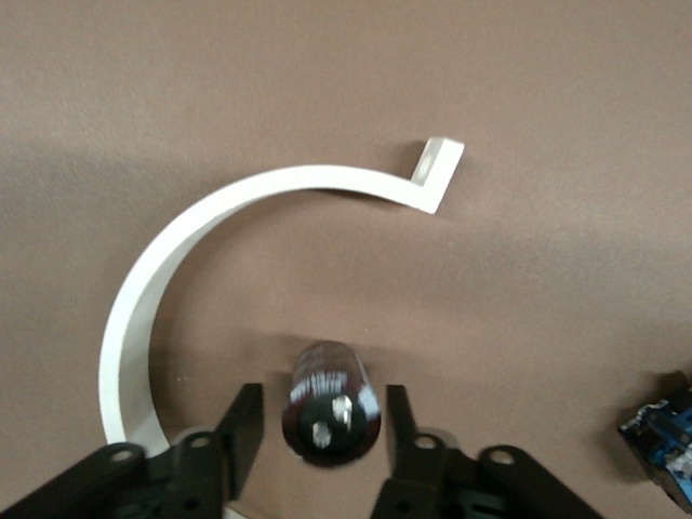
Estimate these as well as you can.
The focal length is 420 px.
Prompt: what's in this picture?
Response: a black gripper reaches in from the bottom around a dark shiny cylinder, with a big white curved piece behind it and part of a blue and black object at the right edge, all on a plain brownish surface.

Prompt: How much distance separates the camera from the surface at x=599, y=173 in centimeters? Digits only.
Response: 16.4

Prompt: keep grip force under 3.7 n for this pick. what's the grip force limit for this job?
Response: the grip force limit is 3.7 n.

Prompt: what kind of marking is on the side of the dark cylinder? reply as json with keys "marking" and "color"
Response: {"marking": "printed text", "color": "white"}

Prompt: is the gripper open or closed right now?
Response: open

